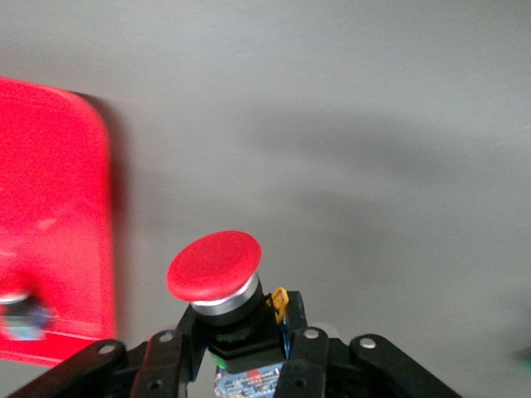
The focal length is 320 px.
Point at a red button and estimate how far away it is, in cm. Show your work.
Pixel: (214, 265)
Edge pixels: (166, 279), (261, 255)
Span in the image = sqrt((261 - 166)^2 + (279 - 255)^2) = 98 px
True span ≈ 3.6 cm
Distance = focal length * true span / span in the image = 320 * 3.6 / 98 = 11.8 cm
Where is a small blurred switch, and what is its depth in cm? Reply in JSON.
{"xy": [21, 315], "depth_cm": 35.4}
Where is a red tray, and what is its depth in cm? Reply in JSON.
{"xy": [50, 225], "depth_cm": 33.0}
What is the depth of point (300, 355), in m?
0.103
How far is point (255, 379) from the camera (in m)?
0.136
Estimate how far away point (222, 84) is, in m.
0.264
